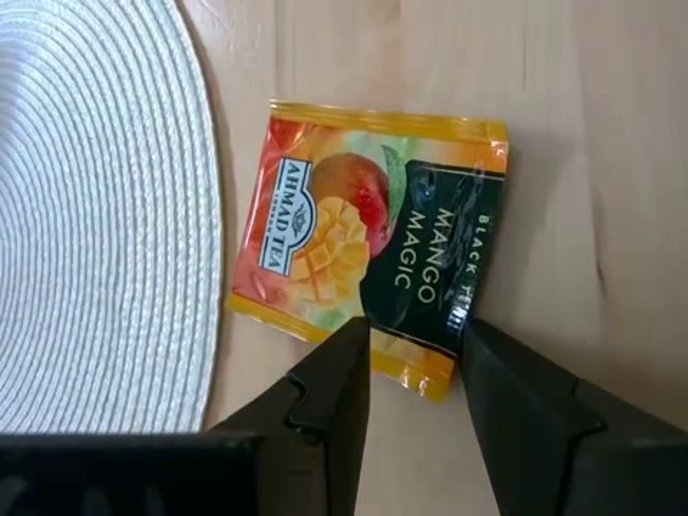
What's the distance to the dark green panel seen at column 417, row 261 from the camera position?
108 millimetres
How far is it from pixel column 297, row 49 over to the dark green panel seen at column 417, row 261?
85 millimetres
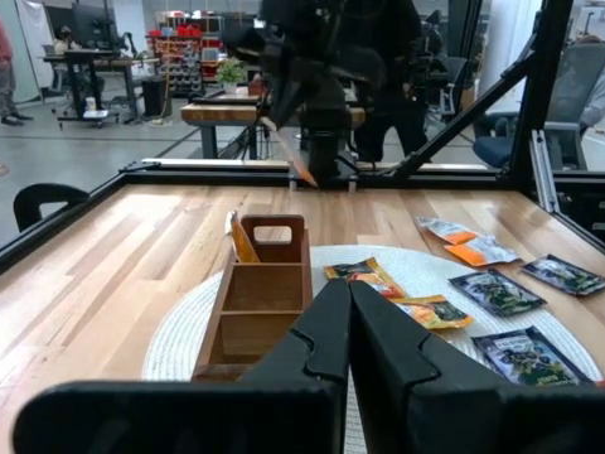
What's the distance to the box seen at column 257, row 296 from the camera position?
381 millimetres
How far is it from pixel column 69, row 227 over to the box seen at column 257, row 296?
361 millimetres
